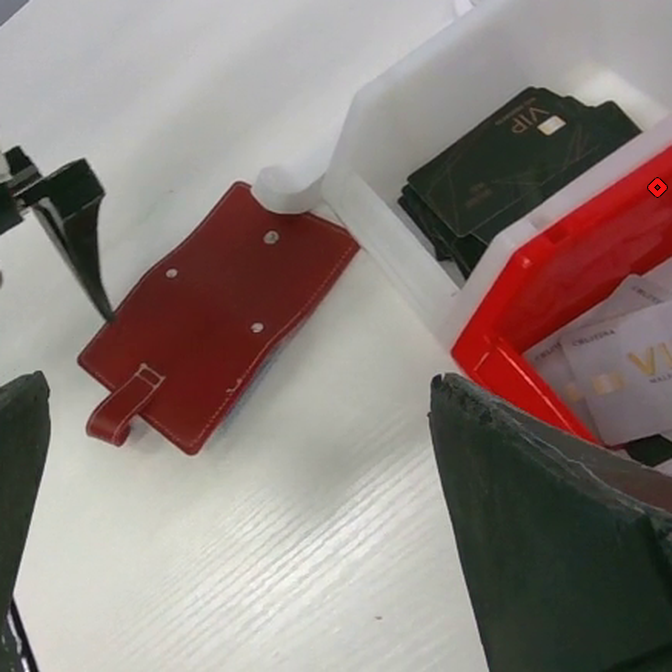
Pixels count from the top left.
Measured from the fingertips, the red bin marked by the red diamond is 0.200 m away.
